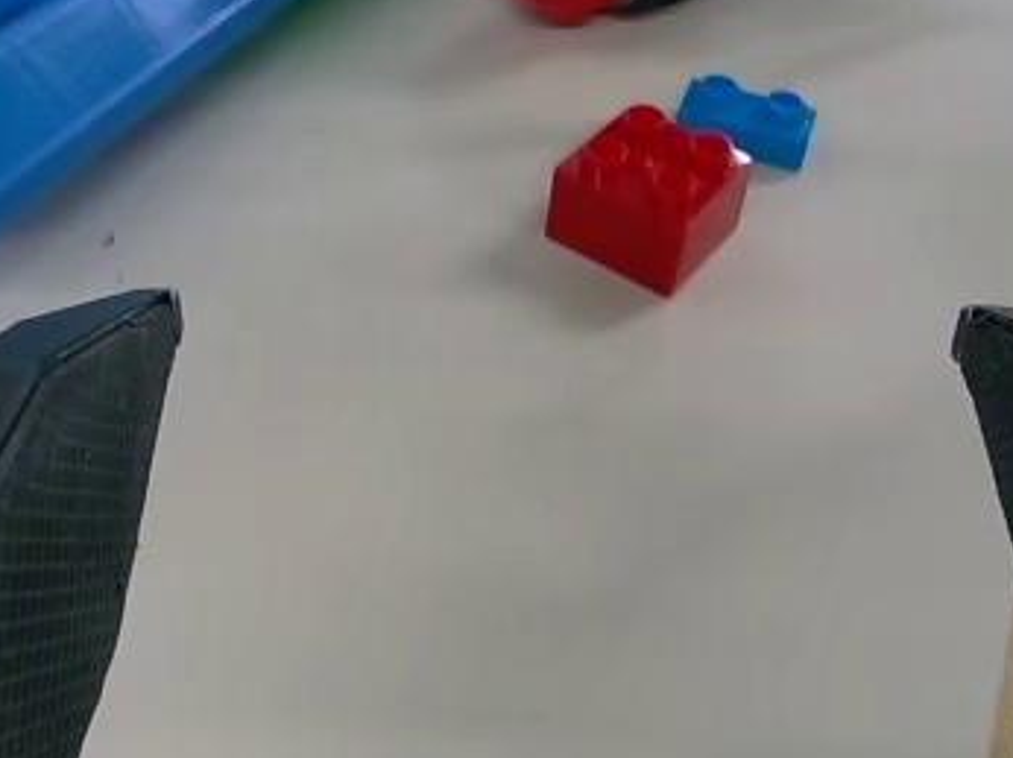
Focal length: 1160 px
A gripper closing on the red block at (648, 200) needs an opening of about four centimetres.
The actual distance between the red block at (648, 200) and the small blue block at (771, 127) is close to five centimetres.
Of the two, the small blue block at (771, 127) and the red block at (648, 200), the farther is the small blue block.
